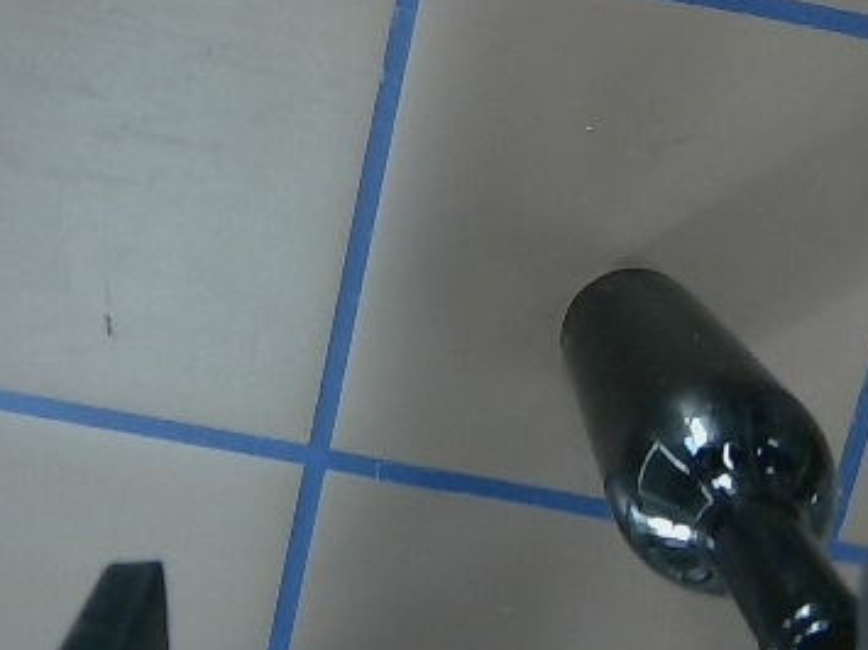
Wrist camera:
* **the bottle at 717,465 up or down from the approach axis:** down
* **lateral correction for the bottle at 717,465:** right
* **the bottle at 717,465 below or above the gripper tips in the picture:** above
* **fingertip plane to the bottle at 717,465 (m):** 0.173
